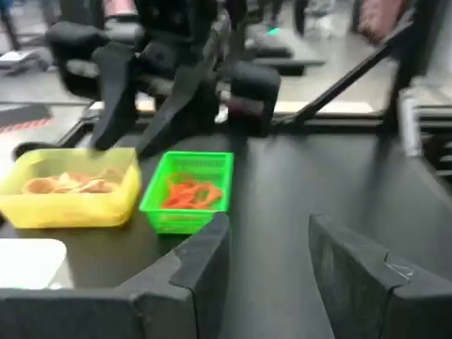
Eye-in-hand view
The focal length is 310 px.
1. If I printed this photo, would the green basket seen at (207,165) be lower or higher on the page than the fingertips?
higher
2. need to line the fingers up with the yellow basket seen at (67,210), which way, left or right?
left
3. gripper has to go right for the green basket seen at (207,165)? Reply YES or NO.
NO
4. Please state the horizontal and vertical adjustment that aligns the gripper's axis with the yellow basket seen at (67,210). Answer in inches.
left: 10.1, then down: 5.5
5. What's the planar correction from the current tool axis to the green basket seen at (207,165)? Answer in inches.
left: 2.9, then down: 4.4
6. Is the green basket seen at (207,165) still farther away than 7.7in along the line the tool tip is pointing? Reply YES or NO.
YES
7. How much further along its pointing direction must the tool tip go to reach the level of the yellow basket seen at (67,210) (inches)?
11.2
